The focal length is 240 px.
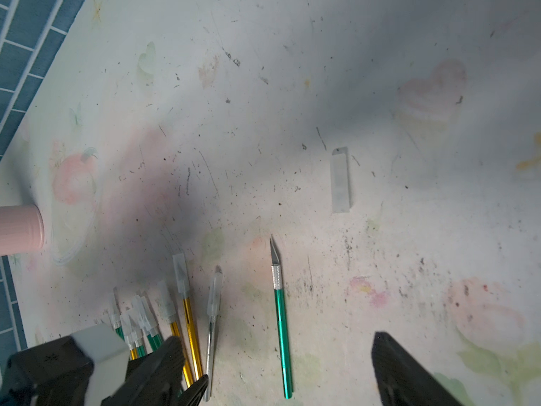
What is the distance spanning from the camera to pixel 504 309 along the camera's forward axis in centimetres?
14.2

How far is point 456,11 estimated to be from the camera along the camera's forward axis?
0.14m

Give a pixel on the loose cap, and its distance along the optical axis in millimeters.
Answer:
(340, 183), 180 millimeters

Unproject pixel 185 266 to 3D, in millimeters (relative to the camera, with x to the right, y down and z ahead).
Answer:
(-98, 68, 276)

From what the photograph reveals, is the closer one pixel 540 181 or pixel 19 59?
pixel 540 181

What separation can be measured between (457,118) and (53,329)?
0.75 metres

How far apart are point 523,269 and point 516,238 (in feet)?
0.06

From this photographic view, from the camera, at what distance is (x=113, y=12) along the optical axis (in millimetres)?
317

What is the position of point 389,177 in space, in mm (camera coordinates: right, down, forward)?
(84, -16, 169)

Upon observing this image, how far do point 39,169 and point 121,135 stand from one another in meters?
0.30

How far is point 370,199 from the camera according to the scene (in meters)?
0.18

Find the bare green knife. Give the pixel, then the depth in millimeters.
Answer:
[281,319], 214 millimeters

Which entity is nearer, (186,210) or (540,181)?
(540,181)

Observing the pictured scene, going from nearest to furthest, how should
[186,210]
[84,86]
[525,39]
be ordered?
1. [525,39]
2. [186,210]
3. [84,86]

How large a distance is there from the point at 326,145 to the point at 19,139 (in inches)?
26.89

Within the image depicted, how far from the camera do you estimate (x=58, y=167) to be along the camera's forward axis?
17.00 inches

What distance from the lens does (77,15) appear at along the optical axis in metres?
0.36

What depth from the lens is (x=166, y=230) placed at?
0.967ft

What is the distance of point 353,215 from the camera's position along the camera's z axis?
183 millimetres
